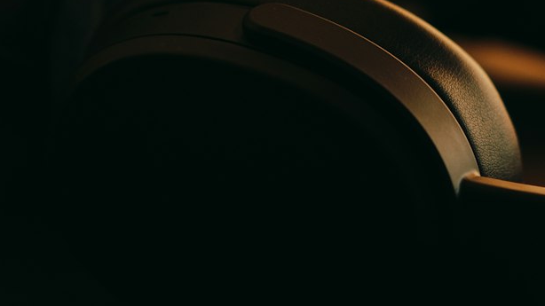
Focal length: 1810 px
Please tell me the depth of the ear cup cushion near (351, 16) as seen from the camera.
353 mm.
